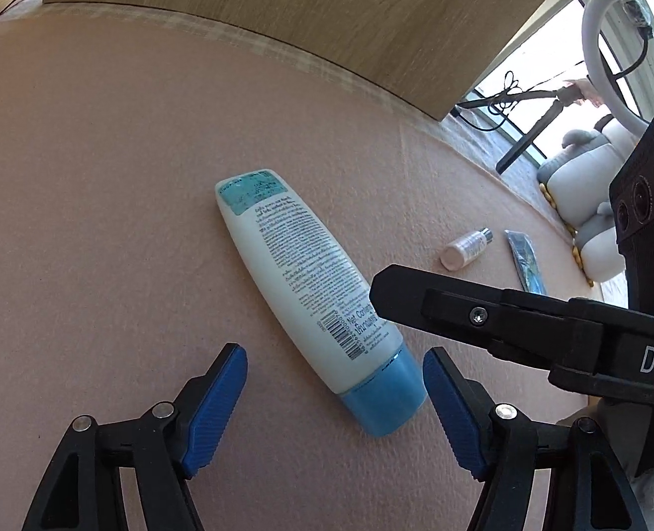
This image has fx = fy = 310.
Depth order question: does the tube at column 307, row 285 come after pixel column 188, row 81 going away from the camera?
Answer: No
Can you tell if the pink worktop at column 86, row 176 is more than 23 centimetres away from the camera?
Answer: No
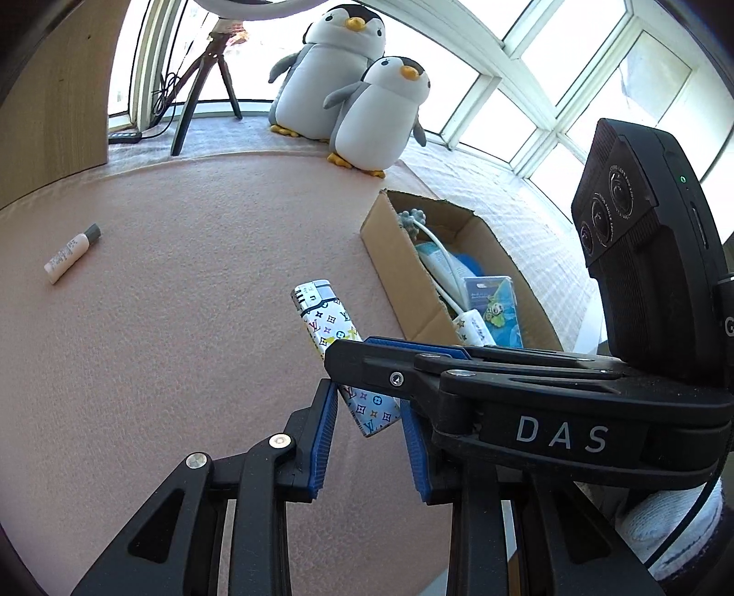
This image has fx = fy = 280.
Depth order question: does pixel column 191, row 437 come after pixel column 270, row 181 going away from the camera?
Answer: No
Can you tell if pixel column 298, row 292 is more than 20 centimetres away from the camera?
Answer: No
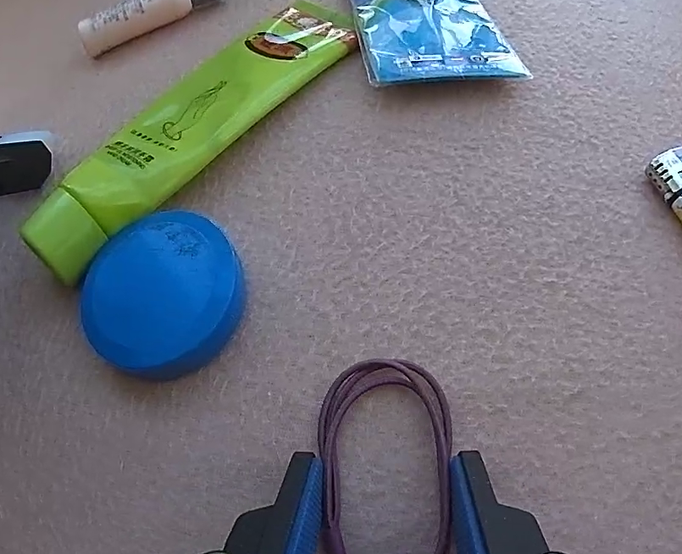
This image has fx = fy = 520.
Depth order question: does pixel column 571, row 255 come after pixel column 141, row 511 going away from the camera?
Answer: Yes
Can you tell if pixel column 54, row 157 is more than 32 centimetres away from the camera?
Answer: No
